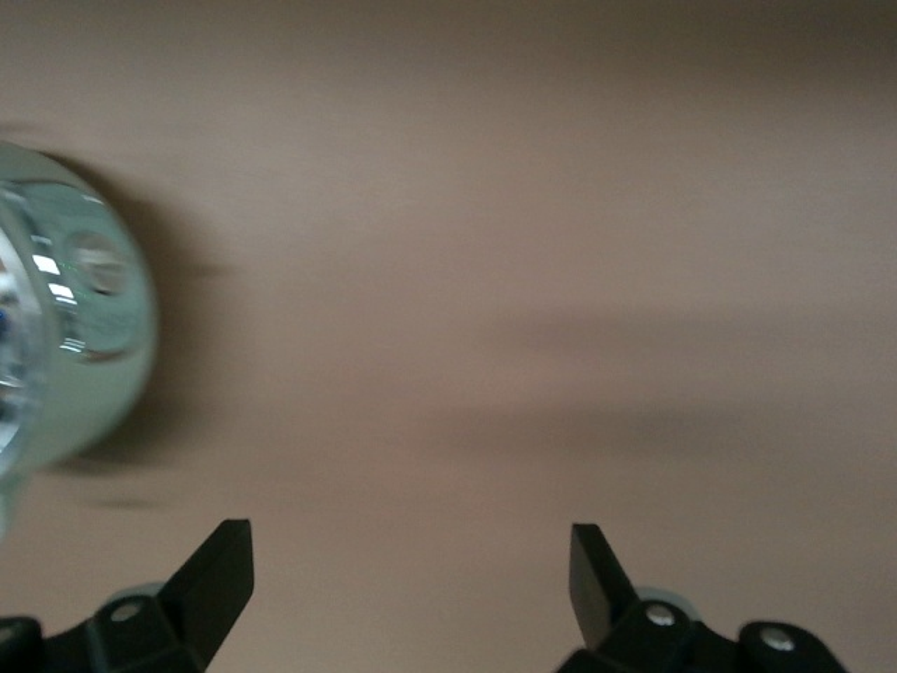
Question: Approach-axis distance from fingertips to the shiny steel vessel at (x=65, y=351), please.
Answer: approximately 18.2 cm

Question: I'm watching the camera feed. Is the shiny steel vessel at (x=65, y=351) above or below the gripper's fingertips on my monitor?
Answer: above

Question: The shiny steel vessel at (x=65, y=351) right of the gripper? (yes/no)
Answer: no

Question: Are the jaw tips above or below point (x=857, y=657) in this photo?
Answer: above

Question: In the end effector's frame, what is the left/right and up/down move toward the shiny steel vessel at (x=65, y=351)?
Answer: left 23.2 cm; up 3.1 cm

